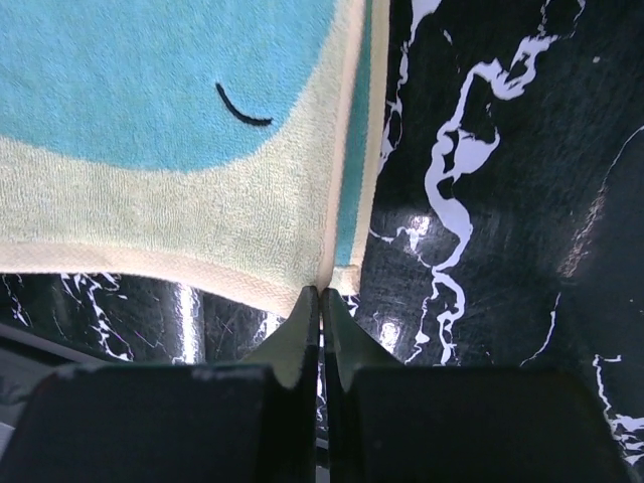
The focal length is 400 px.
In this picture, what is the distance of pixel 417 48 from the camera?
143 millimetres

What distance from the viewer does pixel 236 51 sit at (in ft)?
0.484

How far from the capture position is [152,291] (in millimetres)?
246

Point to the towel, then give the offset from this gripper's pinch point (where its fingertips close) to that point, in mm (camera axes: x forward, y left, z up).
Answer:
(152,90), offset (10, 69, 83)

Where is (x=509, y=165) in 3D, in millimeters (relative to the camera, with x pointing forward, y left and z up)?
(153, -72, 31)

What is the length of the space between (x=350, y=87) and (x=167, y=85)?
76 mm

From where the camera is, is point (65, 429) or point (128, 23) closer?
point (65, 429)

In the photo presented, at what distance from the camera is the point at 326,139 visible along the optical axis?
14.2 cm

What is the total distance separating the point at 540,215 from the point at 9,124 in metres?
0.233

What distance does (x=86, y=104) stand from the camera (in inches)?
6.57

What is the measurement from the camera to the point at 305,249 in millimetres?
148

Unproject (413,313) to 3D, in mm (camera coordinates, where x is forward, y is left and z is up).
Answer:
(199, -44, -34)

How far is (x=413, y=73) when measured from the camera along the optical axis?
0.147m

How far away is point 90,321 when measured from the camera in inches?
11.03

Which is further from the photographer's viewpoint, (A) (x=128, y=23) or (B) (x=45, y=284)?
(B) (x=45, y=284)

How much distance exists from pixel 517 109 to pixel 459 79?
0.078 feet

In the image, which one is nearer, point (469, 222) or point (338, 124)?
point (338, 124)

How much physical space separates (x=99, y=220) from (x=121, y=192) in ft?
0.056
